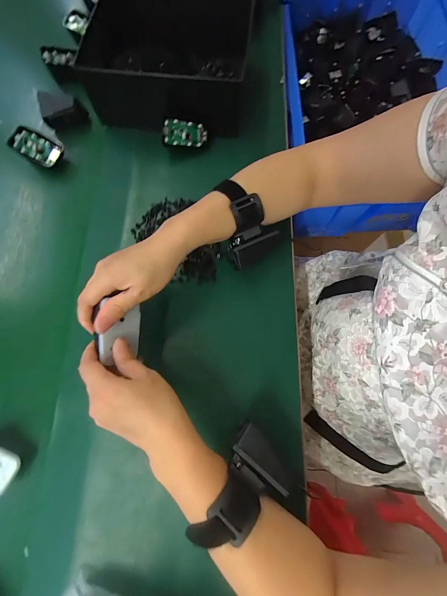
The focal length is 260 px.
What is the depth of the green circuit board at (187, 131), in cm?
40.5
